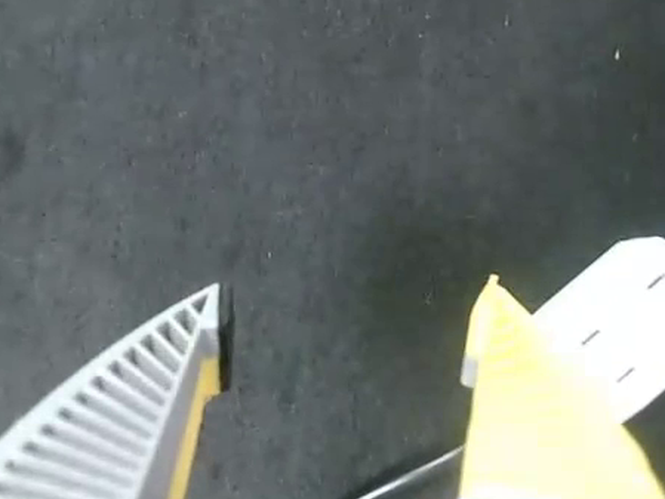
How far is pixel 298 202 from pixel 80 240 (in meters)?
0.063

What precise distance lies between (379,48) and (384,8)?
0.012m

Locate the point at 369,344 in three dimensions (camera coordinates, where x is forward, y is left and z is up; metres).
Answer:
(0.189, -0.010, -0.026)

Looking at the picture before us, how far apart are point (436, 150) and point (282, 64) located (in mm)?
50

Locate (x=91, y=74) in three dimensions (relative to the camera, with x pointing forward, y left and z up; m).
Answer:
(0.187, 0.070, 0.050)

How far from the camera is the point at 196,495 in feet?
0.608

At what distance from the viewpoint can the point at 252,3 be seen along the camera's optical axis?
7.46 inches

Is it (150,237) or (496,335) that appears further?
(150,237)

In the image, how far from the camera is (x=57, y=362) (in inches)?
7.25

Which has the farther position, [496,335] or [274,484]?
[274,484]

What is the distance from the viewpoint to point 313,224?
0.619 feet

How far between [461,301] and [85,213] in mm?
108

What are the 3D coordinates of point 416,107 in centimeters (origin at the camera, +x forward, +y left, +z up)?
(19.1, -2.4, 4.0)

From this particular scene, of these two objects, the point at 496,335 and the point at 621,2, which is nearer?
the point at 496,335

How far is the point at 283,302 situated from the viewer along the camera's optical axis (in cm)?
18.8

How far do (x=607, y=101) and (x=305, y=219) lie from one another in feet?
0.294

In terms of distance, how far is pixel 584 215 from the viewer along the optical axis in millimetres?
193

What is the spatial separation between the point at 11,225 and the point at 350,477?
0.385 ft

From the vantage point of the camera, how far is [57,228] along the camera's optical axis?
0.607 feet

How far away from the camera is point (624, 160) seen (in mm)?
194

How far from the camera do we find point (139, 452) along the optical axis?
0.290 feet
